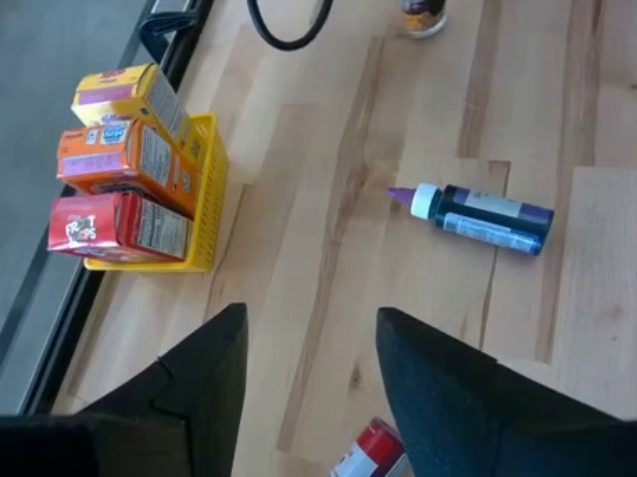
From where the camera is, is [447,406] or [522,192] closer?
[447,406]

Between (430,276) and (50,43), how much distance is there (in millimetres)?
2456

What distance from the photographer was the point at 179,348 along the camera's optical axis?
3.09 inches

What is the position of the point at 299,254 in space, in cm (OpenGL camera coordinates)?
(-1.9, -1.4, -39.9)

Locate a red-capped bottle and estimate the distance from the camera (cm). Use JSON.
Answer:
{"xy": [362, 461], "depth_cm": 29.5}

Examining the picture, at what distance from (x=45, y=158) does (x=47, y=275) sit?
558 millimetres

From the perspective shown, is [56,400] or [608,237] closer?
[608,237]

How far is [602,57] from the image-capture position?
39.5cm

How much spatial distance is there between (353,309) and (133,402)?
31.6 centimetres

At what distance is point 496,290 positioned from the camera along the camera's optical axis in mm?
348

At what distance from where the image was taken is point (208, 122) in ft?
1.347

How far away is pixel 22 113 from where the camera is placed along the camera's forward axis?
1.966 meters

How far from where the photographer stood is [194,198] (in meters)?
0.387

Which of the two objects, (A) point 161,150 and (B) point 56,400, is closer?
(A) point 161,150

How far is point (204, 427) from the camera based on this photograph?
0.216 feet

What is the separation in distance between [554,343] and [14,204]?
2.054 meters

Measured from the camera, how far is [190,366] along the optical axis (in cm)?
7.1

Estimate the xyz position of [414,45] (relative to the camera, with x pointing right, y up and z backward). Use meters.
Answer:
(0.091, 0.188, -0.450)

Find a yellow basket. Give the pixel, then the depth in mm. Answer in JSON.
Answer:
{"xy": [208, 186], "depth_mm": 400}
